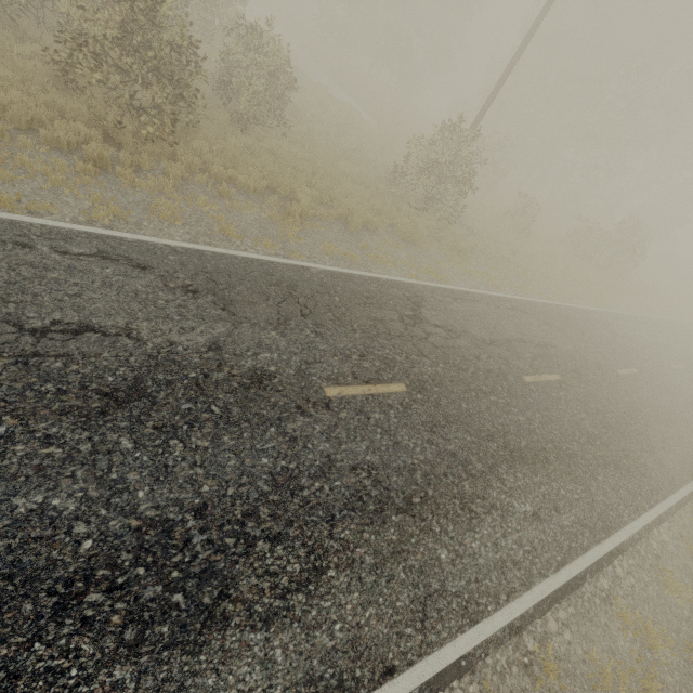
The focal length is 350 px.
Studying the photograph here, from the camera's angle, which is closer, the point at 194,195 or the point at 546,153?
the point at 194,195

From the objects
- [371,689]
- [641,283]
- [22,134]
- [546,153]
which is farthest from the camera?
[546,153]

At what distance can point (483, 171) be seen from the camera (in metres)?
23.3

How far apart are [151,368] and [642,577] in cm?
937

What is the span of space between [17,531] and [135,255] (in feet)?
14.4

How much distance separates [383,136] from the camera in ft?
66.1

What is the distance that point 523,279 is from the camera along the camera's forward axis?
15023 mm

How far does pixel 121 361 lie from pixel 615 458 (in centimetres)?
1057

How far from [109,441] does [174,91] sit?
9.09 meters

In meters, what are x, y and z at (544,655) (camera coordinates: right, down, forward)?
(2.71, 4.24, 4.76)

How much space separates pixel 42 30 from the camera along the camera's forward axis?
9562 mm

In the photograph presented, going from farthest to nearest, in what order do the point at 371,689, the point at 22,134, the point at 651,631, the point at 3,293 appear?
the point at 22,134, the point at 651,631, the point at 3,293, the point at 371,689

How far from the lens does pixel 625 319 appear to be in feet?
57.1

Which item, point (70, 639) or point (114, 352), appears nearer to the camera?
point (70, 639)

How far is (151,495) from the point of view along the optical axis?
375 centimetres

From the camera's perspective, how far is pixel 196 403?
4.63 meters

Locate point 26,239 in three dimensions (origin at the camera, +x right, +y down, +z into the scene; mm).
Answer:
(-4848, -1616, 5250)

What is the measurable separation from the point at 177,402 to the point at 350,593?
3.15 m

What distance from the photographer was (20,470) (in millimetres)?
3402

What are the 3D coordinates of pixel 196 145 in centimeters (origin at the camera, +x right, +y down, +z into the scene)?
(-420, -562, 970)

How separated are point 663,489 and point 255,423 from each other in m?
10.1

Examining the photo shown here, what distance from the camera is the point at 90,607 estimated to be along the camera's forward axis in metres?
3.04

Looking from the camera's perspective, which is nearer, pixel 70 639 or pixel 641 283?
pixel 70 639
